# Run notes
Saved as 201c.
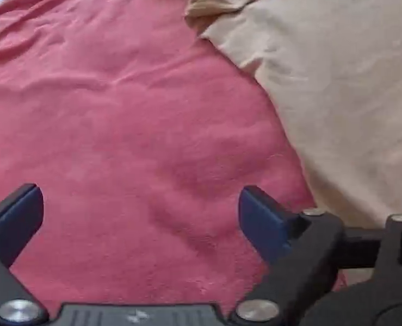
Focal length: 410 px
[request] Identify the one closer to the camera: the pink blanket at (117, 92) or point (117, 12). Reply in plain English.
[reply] Should be the pink blanket at (117, 92).
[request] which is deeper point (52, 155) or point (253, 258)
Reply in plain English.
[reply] Looks like point (52, 155).
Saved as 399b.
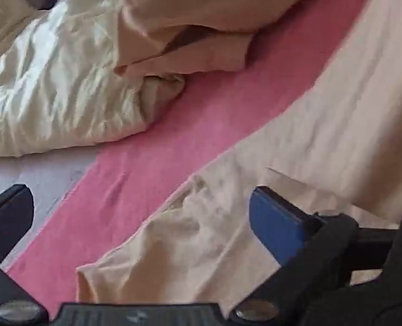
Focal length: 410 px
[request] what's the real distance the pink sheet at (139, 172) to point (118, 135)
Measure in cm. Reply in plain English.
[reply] Best guess: 5.6 cm.
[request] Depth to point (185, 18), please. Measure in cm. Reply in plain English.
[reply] I'd say 30.2 cm.
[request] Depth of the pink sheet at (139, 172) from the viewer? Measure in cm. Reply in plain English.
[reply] It's 32.6 cm away.
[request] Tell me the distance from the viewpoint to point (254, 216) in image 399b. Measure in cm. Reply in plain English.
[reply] 14.0 cm, roughly.
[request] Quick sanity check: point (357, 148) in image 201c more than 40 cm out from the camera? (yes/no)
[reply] No
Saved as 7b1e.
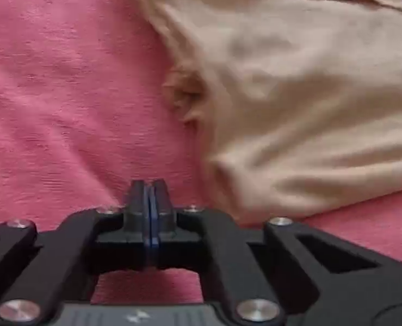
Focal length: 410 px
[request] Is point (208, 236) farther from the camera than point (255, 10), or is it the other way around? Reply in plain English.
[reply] Probably point (255, 10).
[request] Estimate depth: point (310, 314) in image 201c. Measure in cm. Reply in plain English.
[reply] Estimated at 6.4 cm.
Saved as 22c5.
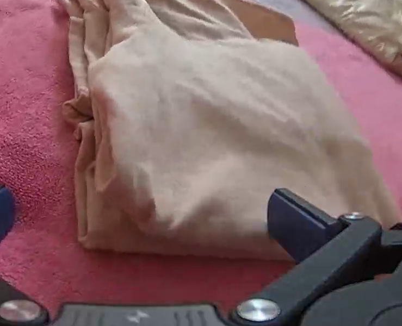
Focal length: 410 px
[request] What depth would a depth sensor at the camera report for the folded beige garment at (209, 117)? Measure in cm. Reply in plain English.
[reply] Estimated at 19.1 cm.
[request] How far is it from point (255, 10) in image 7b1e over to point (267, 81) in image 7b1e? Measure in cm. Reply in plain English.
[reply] About 7.1 cm, straight-line.
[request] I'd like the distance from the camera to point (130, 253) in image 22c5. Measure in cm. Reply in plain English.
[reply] 14.0 cm, roughly.
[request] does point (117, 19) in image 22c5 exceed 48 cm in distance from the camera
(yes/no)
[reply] No
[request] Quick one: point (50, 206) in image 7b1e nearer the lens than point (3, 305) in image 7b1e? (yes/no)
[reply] No
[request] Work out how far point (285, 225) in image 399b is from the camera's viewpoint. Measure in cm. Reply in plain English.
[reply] The camera is 11.8 cm from point (285, 225) in image 399b.
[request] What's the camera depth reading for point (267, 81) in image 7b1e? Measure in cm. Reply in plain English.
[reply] Approximately 20.2 cm.
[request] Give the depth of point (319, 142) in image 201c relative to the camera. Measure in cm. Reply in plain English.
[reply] Looks like 17.1 cm.
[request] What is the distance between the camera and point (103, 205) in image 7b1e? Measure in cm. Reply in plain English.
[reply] It's roughly 15.0 cm from the lens.
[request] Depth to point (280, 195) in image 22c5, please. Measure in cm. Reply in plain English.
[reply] The camera is 13.7 cm from point (280, 195) in image 22c5.
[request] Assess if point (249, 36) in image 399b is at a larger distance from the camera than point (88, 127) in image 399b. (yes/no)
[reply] No
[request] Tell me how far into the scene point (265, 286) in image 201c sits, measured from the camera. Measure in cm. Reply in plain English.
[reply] Close to 7.4 cm.
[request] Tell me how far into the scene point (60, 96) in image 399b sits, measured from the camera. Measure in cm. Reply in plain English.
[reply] About 41.1 cm.
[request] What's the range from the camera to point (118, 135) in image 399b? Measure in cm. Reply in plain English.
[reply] Roughly 36.4 cm.
